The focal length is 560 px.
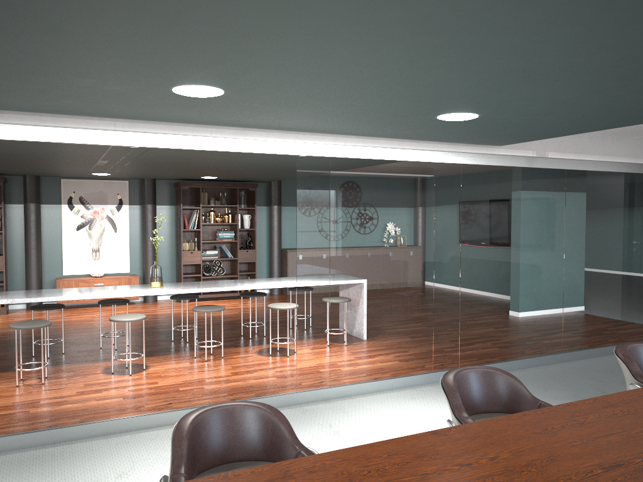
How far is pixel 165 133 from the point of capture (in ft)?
12.1

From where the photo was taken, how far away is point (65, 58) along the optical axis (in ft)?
7.05

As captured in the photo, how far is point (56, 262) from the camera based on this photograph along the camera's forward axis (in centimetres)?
875

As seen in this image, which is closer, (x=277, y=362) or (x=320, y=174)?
(x=320, y=174)

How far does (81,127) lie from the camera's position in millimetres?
3431

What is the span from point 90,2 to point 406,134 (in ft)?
9.42

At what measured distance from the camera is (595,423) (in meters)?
1.93

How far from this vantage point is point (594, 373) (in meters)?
5.07

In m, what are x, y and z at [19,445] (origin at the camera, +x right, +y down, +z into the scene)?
(-1.84, 1.25, 3.40)

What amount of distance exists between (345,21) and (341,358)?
122 inches

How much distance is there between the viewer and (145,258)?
9.14 m

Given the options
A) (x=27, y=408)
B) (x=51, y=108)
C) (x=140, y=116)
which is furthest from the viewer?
(x=27, y=408)

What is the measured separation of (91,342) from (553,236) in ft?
16.6

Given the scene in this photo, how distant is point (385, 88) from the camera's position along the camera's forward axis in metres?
2.64

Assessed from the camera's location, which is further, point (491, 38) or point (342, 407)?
point (342, 407)

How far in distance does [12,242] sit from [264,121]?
6596 millimetres

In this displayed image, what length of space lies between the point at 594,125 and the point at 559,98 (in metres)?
1.04

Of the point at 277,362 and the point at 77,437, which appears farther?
the point at 277,362

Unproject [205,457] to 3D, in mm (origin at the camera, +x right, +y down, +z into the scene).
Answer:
(-387, 723, 1860)

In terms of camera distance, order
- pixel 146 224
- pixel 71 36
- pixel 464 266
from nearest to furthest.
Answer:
pixel 71 36 → pixel 464 266 → pixel 146 224

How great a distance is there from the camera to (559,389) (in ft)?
15.0

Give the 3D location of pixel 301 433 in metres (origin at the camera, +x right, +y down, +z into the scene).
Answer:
(-0.13, 1.26, 3.65)

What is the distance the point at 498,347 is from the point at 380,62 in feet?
11.8
